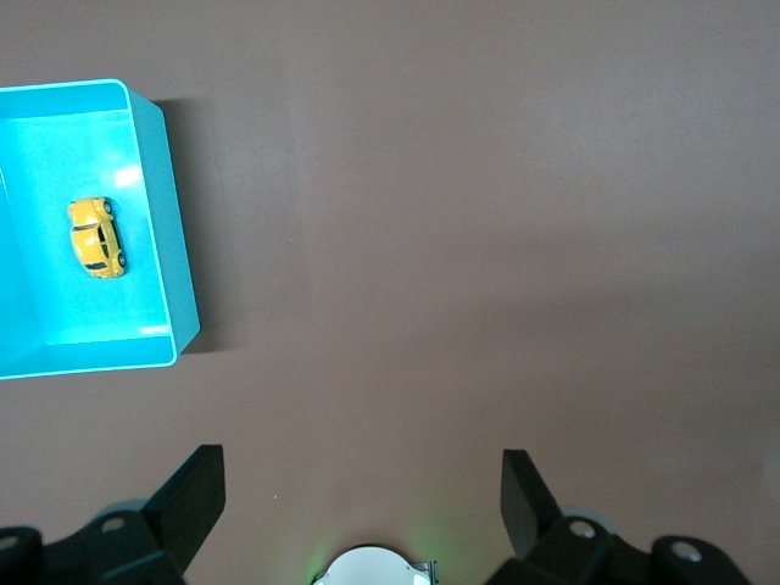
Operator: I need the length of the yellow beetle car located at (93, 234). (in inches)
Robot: 4 inches
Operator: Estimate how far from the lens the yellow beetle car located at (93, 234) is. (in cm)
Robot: 59 centimetres
